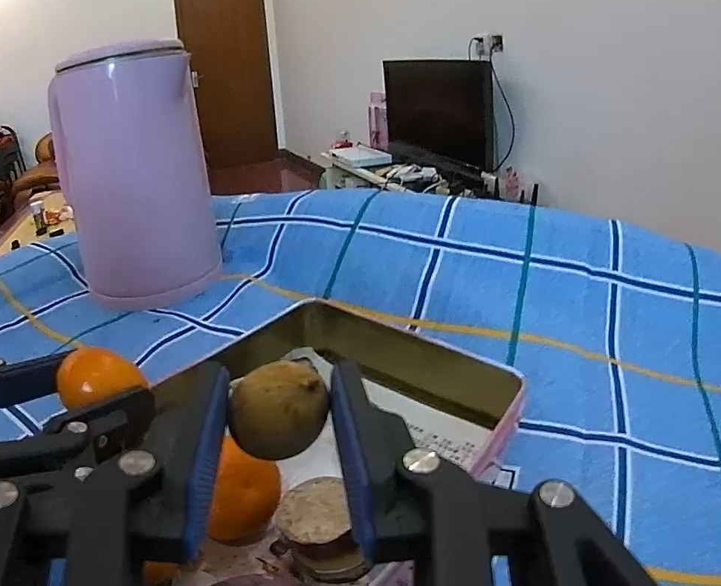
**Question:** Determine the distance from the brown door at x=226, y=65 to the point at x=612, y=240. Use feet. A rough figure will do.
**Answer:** 14 feet.

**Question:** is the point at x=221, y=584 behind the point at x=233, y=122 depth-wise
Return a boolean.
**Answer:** False

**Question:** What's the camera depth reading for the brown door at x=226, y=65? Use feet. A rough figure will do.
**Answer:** 13 feet.

